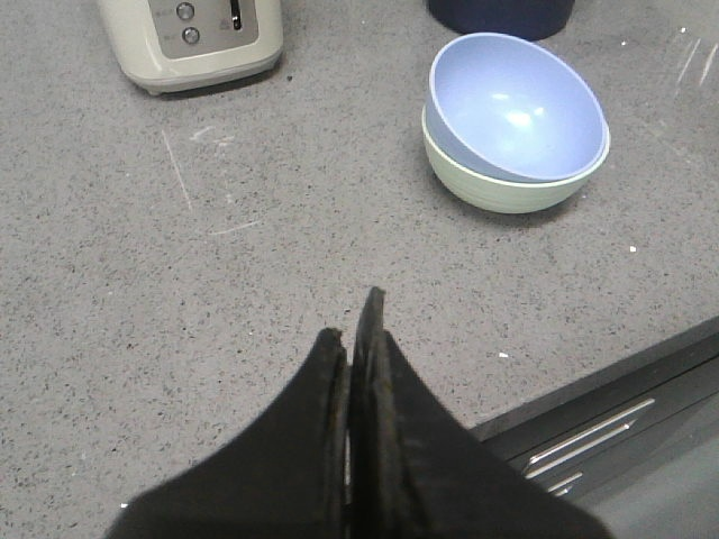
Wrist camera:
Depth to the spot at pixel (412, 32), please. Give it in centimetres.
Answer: Roughly 59.4 centimetres.
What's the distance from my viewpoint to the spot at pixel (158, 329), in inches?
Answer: 13.8 inches or so.
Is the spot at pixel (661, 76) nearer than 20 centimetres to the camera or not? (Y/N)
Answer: N
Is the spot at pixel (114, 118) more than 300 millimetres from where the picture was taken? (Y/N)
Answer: Y
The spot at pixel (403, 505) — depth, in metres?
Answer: Around 0.064 metres.
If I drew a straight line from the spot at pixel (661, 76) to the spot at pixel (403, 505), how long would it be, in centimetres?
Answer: roughly 59.2 centimetres
